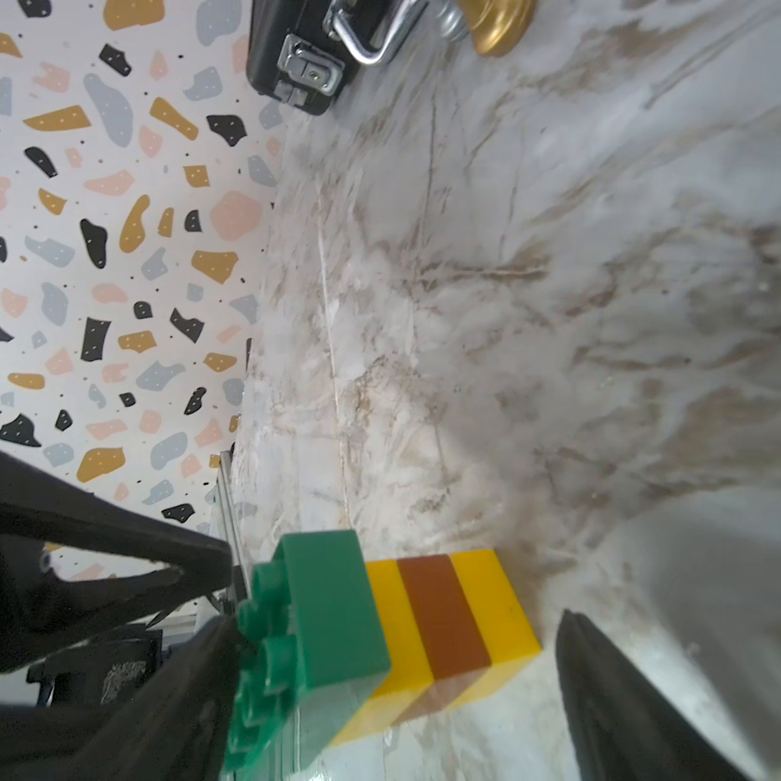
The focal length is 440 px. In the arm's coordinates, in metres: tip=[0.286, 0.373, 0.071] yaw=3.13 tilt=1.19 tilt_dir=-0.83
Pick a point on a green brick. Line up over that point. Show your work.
Green brick: pixel (332, 608)
Spot straight below the gripper: (403, 637)
Gap right in the picture ≈ -0.008 m
Gap up in the picture ≈ 0.005 m
Picture right, in the arm's axes = (cos(yaw), sin(yaw)) = (cos(3.13), sin(3.13)) = (-1.000, 0.012)
Picture up, in the arm's axes = (-sin(yaw), cos(yaw)) = (-0.012, -1.000)
Move = gap right × picture right + gap up × picture up = -0.008 × (-1.000, 0.012) + 0.005 × (-0.012, -1.000) = (0.008, -0.005) m
Target = tip + move = (0.286, 0.373) + (0.008, -0.005) = (0.294, 0.368) m
Distance to move = √(0.008² + (-0.005)²) = 0.009 m
Lined up already (within 0.02 m)? 0.009 < 0.02, so yes
